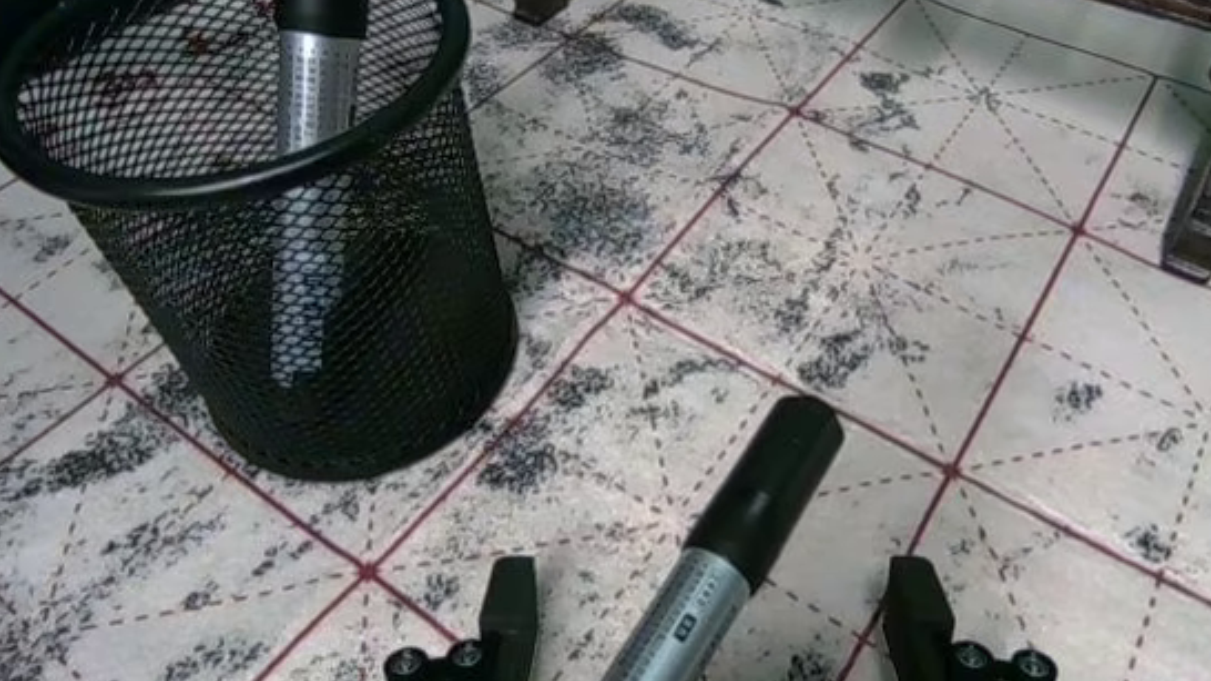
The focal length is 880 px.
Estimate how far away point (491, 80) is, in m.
0.320
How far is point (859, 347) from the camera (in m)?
0.237
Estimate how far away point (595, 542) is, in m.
0.202
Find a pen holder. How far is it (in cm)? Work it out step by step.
Location: (378, 347)
Edge pixels: (145, 310), (461, 59)
Apparent span = √((461 − 145)² + (310 − 59)²) = 404 px
Real span ≈ 8.0 cm
Depth = focal length × real span ÷ apparent span = 880 × 8.0 ÷ 404 = 17.4 cm
